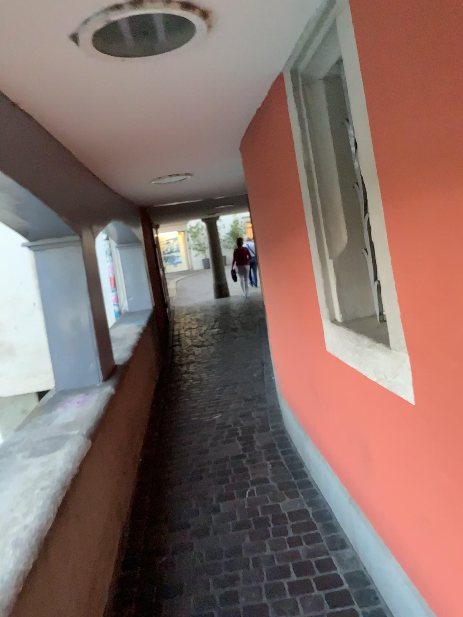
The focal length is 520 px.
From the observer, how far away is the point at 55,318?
3.02 meters

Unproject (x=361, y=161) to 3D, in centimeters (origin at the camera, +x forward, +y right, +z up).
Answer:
(136, 35, 37)

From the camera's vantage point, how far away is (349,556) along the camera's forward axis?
2098mm

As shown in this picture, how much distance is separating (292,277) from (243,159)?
31.1 inches

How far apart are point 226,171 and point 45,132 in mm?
2383

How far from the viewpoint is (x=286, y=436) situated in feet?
10.6

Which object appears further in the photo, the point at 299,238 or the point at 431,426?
the point at 299,238

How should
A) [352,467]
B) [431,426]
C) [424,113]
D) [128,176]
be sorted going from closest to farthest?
[424,113] < [431,426] < [352,467] < [128,176]

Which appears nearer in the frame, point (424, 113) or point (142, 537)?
point (424, 113)

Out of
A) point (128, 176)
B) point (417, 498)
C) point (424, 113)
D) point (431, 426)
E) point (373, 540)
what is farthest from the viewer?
point (128, 176)

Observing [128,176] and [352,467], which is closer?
[352,467]

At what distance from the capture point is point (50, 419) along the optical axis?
97.3 inches

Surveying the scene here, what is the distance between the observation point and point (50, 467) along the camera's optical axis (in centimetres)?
187

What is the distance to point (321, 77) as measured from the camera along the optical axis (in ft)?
6.25

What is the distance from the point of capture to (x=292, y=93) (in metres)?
1.98

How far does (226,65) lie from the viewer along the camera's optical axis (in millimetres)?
1856

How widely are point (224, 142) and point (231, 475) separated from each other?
199 cm

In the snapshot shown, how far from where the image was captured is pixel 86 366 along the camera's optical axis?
305cm

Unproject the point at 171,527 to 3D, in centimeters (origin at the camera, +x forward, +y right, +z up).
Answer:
(246, -28, -108)

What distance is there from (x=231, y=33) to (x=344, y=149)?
0.62 m

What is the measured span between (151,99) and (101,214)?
69.5 inches

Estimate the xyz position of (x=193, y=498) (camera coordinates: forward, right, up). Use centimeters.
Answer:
(271, -20, -104)

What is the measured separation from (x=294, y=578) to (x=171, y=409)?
2.38m
